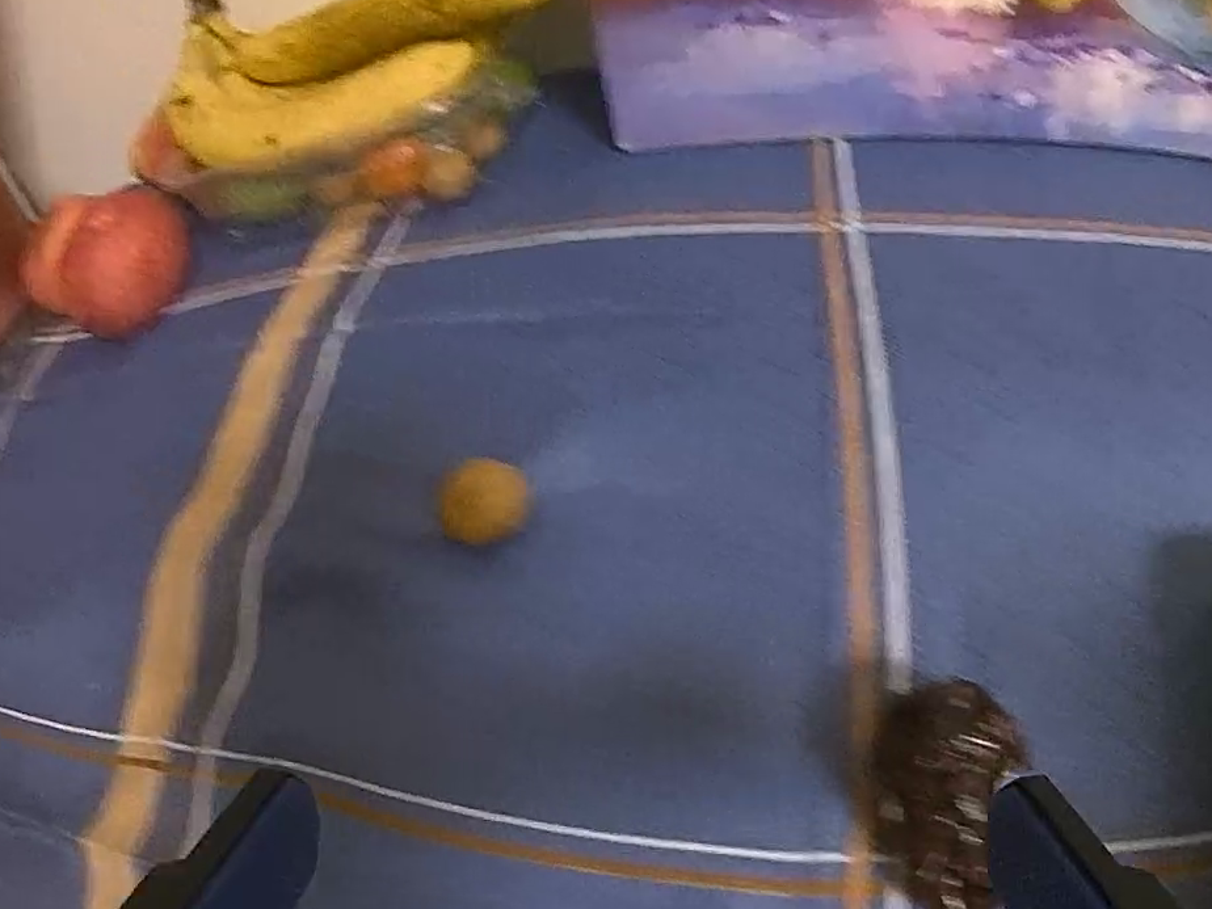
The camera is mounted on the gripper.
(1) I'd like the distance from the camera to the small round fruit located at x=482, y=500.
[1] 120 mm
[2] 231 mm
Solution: [2] 231 mm
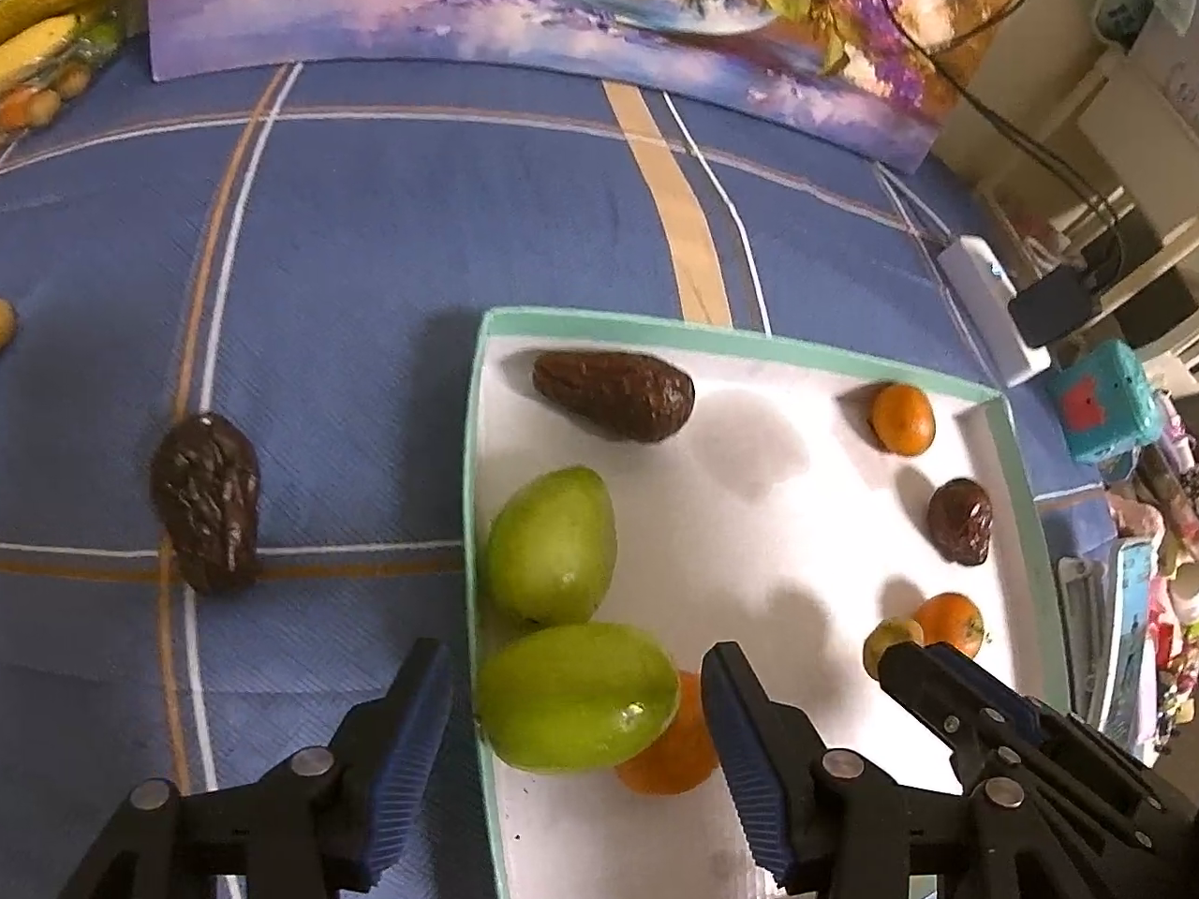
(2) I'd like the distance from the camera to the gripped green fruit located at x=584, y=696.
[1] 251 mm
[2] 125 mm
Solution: [2] 125 mm
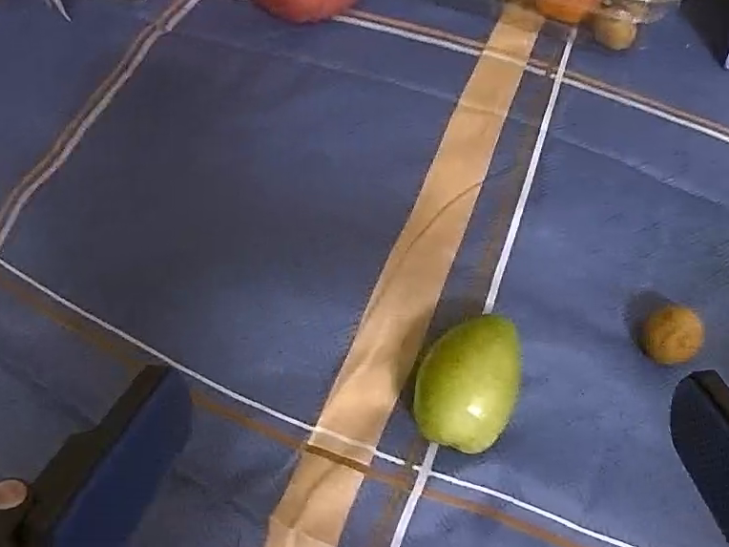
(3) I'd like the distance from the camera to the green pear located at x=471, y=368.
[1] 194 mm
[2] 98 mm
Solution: [1] 194 mm
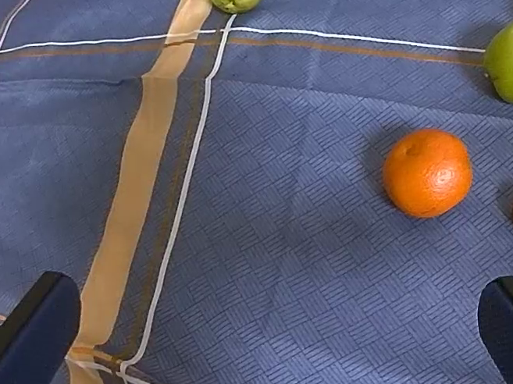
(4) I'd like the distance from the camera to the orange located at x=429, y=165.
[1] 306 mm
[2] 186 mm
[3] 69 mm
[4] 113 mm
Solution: [2] 186 mm
